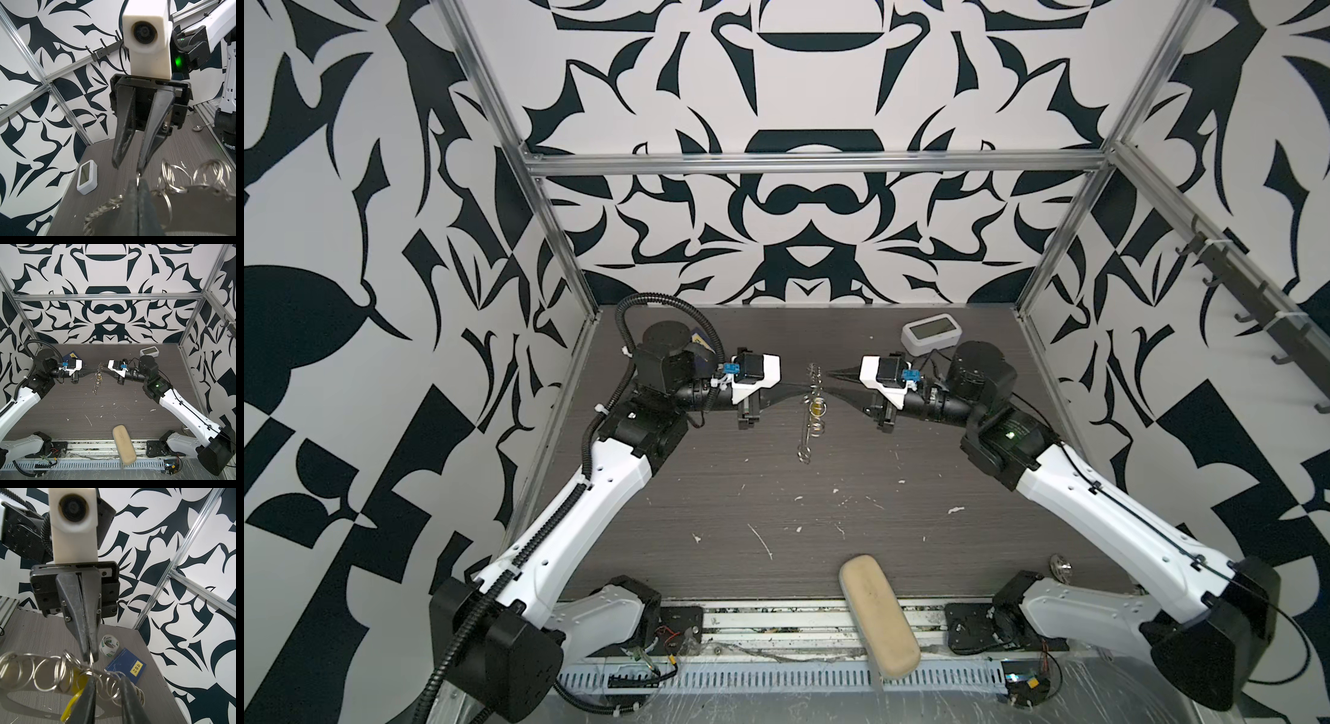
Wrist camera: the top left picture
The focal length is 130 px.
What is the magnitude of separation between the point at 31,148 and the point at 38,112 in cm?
17.2

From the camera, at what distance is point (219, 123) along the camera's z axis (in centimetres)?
39.7

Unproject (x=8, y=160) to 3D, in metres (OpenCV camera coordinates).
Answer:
(-0.399, 0.146, 0.564)

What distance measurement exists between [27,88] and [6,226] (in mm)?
508

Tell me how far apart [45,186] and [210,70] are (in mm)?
939

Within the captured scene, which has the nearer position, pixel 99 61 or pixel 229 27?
pixel 229 27

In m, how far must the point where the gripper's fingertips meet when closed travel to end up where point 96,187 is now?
0.580

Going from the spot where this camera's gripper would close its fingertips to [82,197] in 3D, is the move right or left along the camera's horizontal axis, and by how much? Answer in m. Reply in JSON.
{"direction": "left", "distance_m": 0.160}

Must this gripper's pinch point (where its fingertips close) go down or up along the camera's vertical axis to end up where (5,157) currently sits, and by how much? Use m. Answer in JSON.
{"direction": "down", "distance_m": 0.086}

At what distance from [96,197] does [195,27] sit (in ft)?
2.056

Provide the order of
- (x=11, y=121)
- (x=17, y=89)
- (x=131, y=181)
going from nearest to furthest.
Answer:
(x=131, y=181) < (x=11, y=121) < (x=17, y=89)

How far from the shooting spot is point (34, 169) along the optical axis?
63.4 cm

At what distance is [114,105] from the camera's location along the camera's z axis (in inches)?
7.49

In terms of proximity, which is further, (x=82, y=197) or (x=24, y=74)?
(x=24, y=74)

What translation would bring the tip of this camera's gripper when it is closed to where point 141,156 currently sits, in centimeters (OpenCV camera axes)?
(1.0, -1.4, 2.8)

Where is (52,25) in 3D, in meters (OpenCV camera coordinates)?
(-0.298, -0.408, 0.653)

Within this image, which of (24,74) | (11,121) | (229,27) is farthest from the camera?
(24,74)

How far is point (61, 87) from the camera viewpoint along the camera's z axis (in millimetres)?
815

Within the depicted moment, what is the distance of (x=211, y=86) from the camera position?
0.643m

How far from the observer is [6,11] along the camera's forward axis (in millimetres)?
663

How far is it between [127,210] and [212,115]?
2.309ft

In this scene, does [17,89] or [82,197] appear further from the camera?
[17,89]

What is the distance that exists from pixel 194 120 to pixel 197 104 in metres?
0.141

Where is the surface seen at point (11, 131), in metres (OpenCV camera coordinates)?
(-0.418, 0.047, 0.598)

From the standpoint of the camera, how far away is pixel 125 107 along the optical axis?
13.5 cm

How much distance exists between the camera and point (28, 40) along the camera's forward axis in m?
0.712

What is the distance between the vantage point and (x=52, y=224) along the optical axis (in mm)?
579
